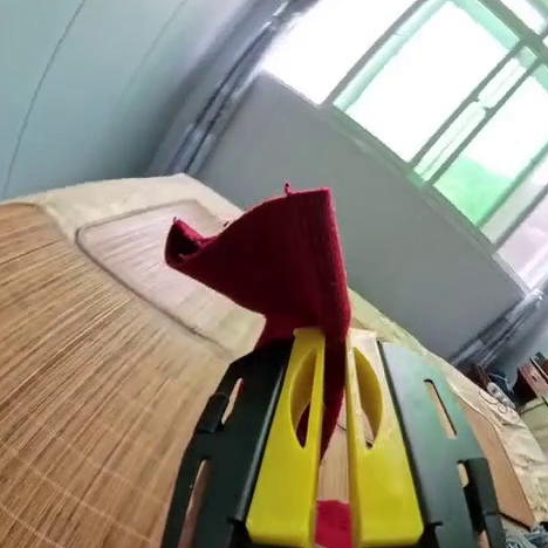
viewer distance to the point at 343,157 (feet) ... 7.5
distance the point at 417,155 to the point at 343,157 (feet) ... 1.8
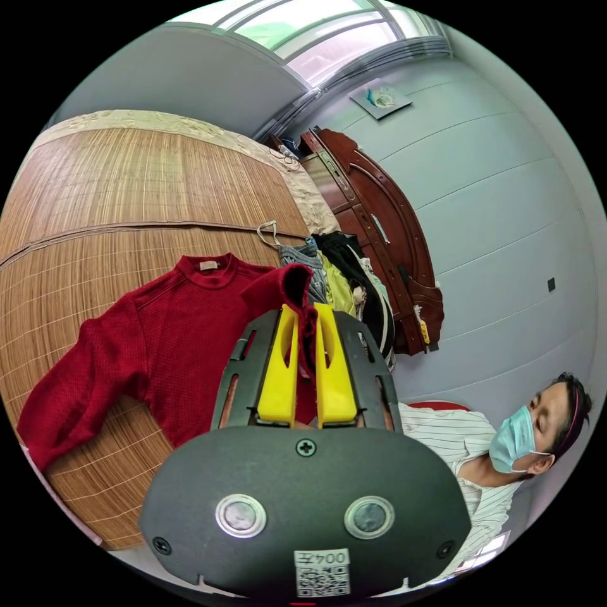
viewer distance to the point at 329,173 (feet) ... 4.6
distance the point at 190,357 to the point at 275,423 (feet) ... 1.4
